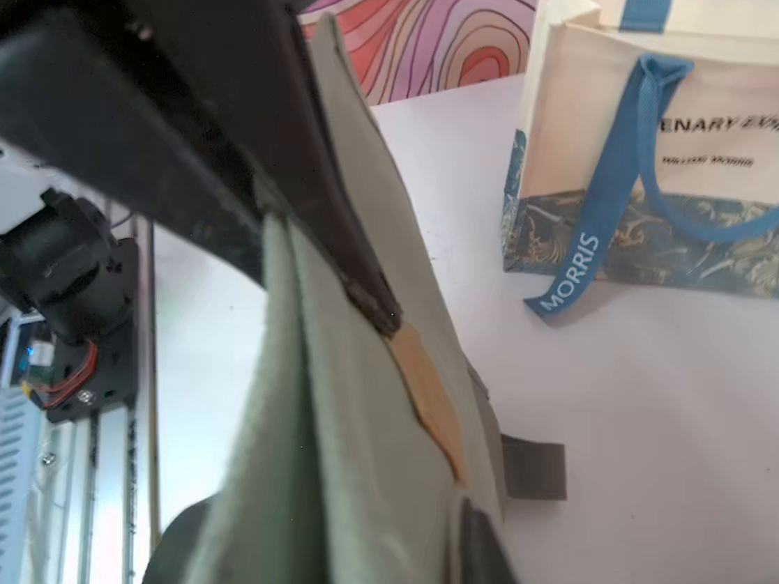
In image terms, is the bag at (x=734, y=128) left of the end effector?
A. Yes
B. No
B
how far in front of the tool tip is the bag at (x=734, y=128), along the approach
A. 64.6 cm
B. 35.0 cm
B
